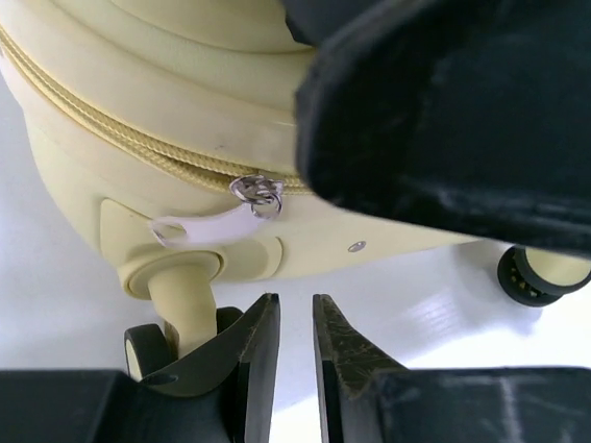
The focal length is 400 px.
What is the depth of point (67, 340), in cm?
17.6
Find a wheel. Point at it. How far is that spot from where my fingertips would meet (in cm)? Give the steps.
Where the fingertips would meet: pixel (288, 299), depth ~ 14.9 cm
Wheel: pixel (528, 296), depth ~ 29.1 cm
Ahead = object depth - fingertip depth = 29.1 - 14.9 = 14.2 cm
Right of the fingertips ~ 17.1 cm
Down from the fingertips ~ 1.3 cm
Distance = sqrt(ahead**2 + right**2 + down**2) = sqrt(14.2**2 + 17.1**2 + 1.3**2) = 22.3 cm
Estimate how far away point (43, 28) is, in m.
0.085
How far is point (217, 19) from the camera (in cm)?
7.3
